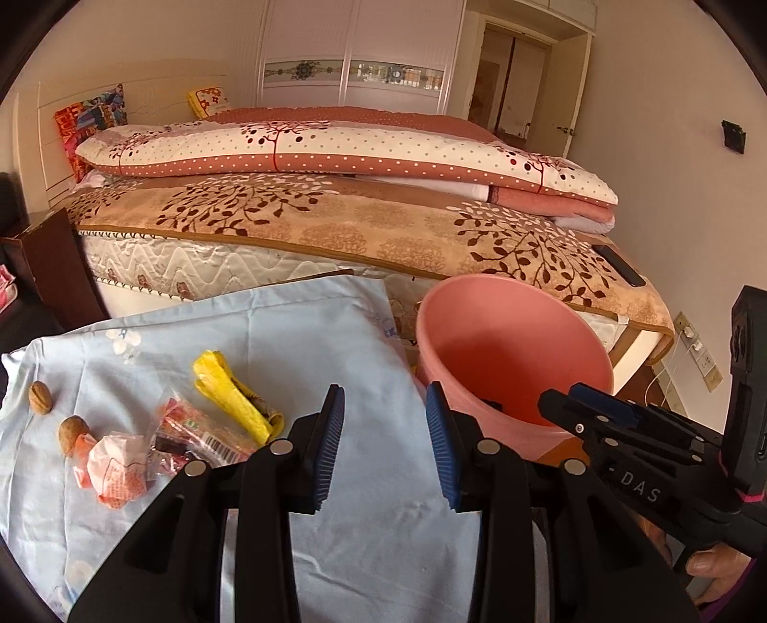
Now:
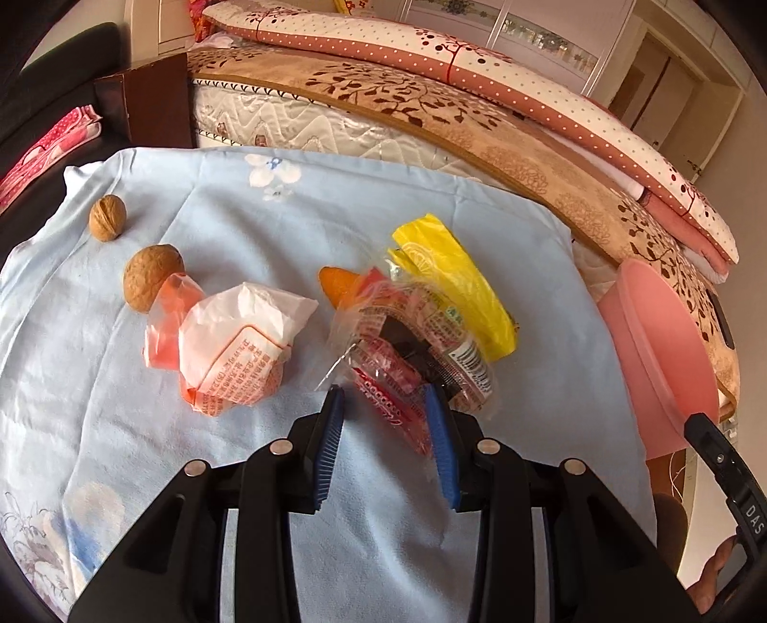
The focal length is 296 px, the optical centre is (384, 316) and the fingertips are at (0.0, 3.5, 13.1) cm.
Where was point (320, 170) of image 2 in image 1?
[151, 329]
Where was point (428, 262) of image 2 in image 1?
[210, 386]
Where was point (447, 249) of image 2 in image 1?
[217, 373]
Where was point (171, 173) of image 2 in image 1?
[68, 355]
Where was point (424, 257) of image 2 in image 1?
[207, 383]
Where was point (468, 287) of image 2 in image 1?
[230, 400]
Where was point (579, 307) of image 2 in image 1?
[371, 364]
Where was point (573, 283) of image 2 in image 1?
[368, 343]
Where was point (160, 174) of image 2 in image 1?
[62, 356]
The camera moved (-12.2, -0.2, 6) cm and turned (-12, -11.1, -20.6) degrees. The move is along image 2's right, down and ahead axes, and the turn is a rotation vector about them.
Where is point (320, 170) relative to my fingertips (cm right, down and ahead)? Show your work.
Same point in image 1: (151, 329)
Lens distortion: too large to triangulate
Depth by eye ≈ 20.6 cm
Right of the camera ≈ -5.0 cm
Down from the camera ≈ -11.3 cm
From the fingertips = (right, down, depth) - fingertips = (-5.0, -11.3, 20.6) - (0.0, 3.5, 13.1) = (-5.0, -14.8, 7.5) cm
Would closing now pinch that exact spot? no
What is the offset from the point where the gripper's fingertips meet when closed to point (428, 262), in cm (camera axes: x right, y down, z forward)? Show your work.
Same point in image 1: (210, 386)
Lens distortion: too large to triangulate
Depth by eye ≈ 16.2 cm
Right of the camera = (x - centre x) · depth / focal length = (428 - 384) · 16.2 / 296 = 2.4 cm
Down from the camera = (y - centre y) · depth / focal length = (262 - 316) · 16.2 / 296 = -3.0 cm
From the fingertips = (right, down, depth) - fingertips = (2.4, -3.0, 16.2) - (0.0, 3.5, 13.1) = (2.4, -6.5, 3.1) cm
Would closing now pinch that exact spot? no
